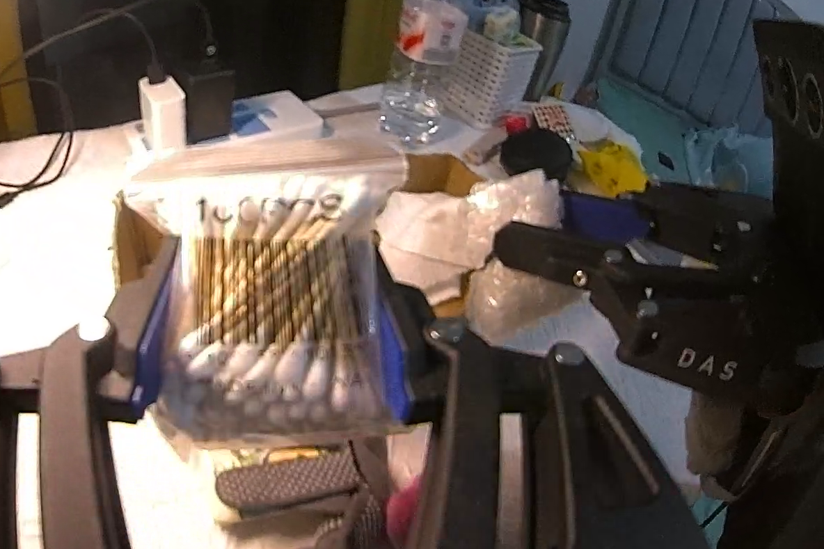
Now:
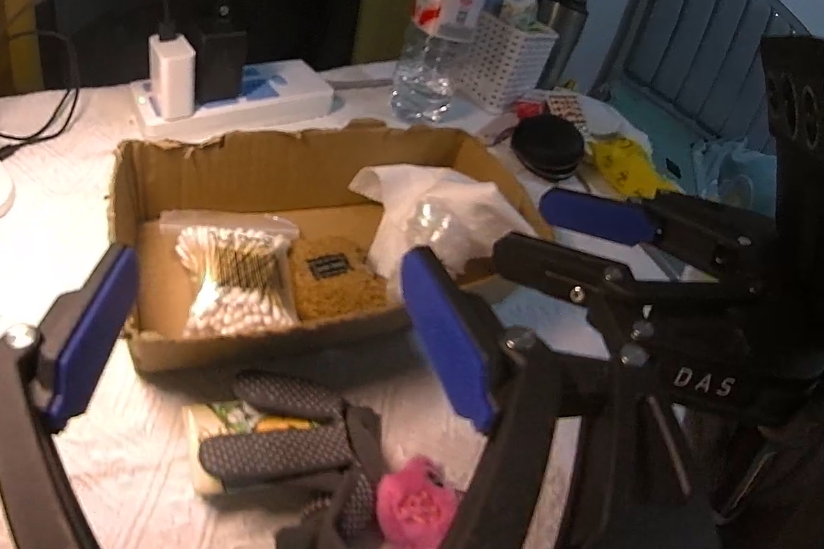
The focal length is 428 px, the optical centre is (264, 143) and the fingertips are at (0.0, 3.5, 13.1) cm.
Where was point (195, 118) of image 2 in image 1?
[189, 157]
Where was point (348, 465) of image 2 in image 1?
[357, 487]
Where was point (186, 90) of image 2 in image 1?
[178, 130]
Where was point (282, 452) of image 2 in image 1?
[293, 480]
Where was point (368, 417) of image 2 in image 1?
[373, 441]
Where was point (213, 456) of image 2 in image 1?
[228, 488]
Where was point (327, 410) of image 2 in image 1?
[334, 438]
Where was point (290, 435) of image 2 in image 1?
[300, 464]
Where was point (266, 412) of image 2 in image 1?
[277, 444]
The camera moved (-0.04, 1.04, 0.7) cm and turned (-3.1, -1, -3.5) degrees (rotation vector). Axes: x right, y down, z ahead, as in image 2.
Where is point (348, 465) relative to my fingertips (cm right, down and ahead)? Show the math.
Match in image 1: (357, 487)
Lens distortion: too large to triangulate
Estimated depth: about 14.5 cm
Right of the camera: about 3.7 cm
Down from the camera: about 14.1 cm
Offset = (right, down, depth) - fingertips = (3.7, 14.1, 14.5) - (0.0, 3.5, 13.1) = (3.7, 10.6, 1.4) cm
If I closed now, would that point be between the fingertips? no
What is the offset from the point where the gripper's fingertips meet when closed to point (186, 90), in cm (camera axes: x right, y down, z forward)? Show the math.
Match in image 1: (178, 130)
Lens distortion: too large to triangulate
Estimated depth: about 33.3 cm
Right of the camera = (x - centre x) * depth / focal length = (186 - 264) * 33.3 / 428 = -6.1 cm
Down from the camera = (y - centre y) * depth / focal length = (90 - 143) * 33.3 / 428 = -4.1 cm
Offset = (right, down, depth) - fingertips = (-6.1, -4.1, 33.3) - (0.0, 3.5, 13.1) = (-6.1, -7.6, 20.2) cm
If I closed now, would that point be between the fingertips? no
